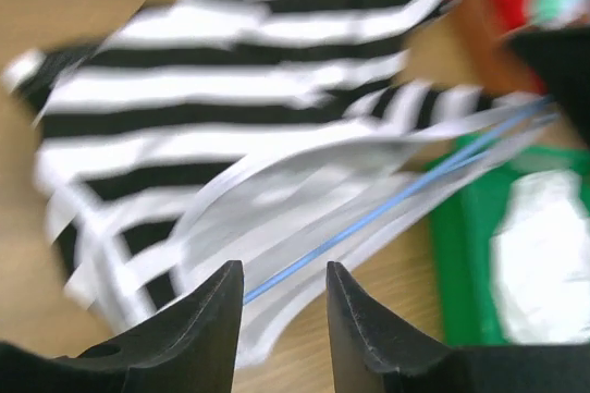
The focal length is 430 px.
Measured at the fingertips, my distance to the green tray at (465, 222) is 27 cm.
